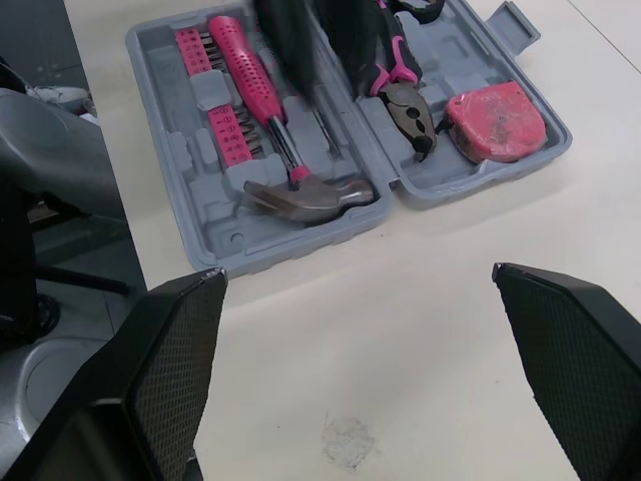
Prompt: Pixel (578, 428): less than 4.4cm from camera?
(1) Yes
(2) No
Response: 2

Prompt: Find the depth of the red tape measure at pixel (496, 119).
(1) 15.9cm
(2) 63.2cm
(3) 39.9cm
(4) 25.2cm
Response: 4

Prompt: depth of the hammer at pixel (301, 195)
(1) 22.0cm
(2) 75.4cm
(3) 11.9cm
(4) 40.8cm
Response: 1

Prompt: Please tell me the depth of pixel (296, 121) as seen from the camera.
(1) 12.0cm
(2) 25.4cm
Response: 2

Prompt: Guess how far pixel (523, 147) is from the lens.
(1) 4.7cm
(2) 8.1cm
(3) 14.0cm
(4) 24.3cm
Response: 4

